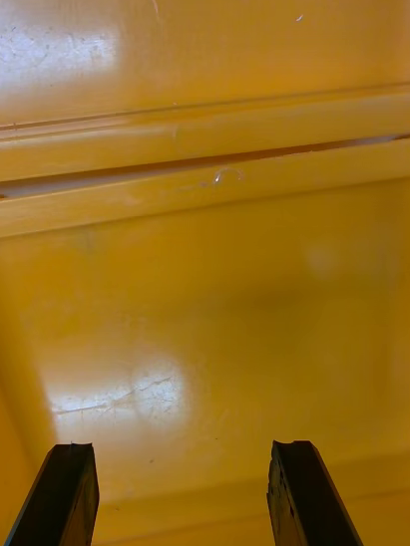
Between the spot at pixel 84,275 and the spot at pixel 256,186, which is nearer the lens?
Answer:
The spot at pixel 256,186
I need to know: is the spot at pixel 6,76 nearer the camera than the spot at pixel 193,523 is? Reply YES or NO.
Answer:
YES
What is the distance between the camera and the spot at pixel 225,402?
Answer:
About 26.8 cm
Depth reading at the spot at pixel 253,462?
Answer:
About 29.1 cm
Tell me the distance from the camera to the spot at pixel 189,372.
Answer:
About 25.6 cm
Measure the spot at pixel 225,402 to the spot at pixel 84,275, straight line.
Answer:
About 12.9 cm
